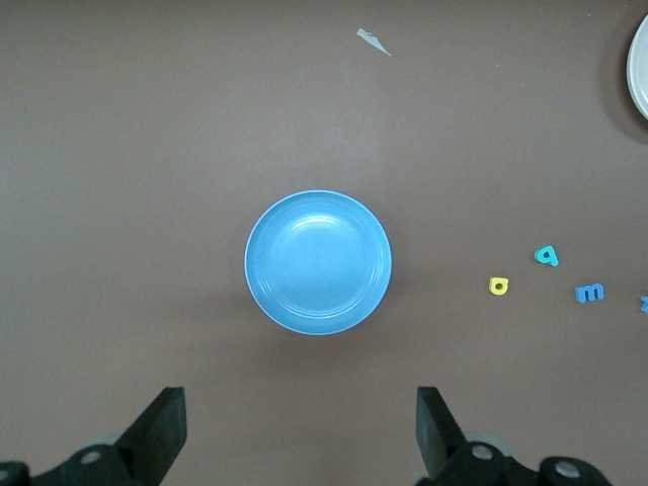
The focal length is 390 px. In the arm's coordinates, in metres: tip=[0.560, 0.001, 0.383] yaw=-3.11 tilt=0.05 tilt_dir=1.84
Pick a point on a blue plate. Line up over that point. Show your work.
Blue plate: at (318, 253)
Where the gripper would land: (316, 255)
Offset right in the image ~ 0.002 m
Offset up in the image ~ 0.003 m
Image right, in the arm's axes = (cos(yaw), sin(yaw)) = (cos(-3.11), sin(-3.11)) = (-1.000, -0.032)
Image up, in the arm's axes = (-sin(yaw), cos(yaw)) = (0.032, -1.000)
Move = offset right * image right + offset up * image up = 0.002 * (-1.000, -0.032) + 0.003 * (0.032, -1.000) = (-0.002, -0.003) m
Goal = tip + move = (0.560, 0.001) + (-0.002, -0.003) = (0.558, -0.002) m
Length of the move = sqrt((-0.002)**2 + (-0.003)**2) = 0.004 m
Lined up already (within 0.02 m)? 0.004 < 0.02, so yes
